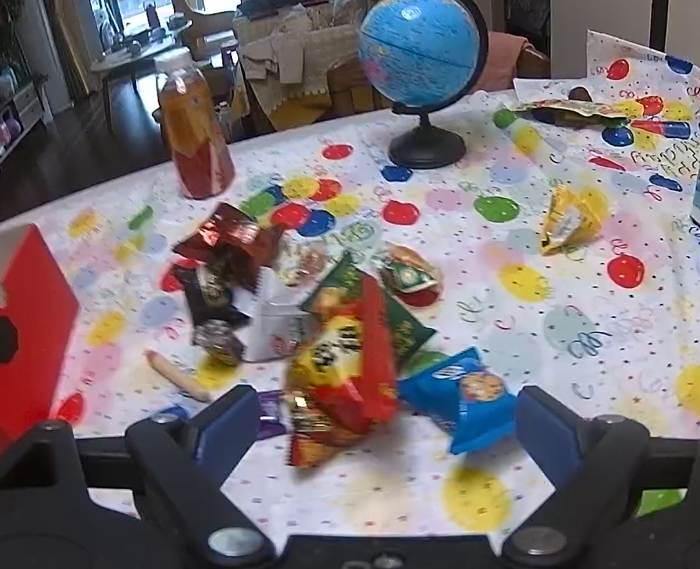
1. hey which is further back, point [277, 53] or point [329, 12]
Point [329, 12]
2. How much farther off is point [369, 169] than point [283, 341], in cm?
Approximately 21.7 centimetres
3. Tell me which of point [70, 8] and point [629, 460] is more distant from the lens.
Point [70, 8]
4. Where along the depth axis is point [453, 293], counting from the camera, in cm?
Approximately 41.9 centimetres
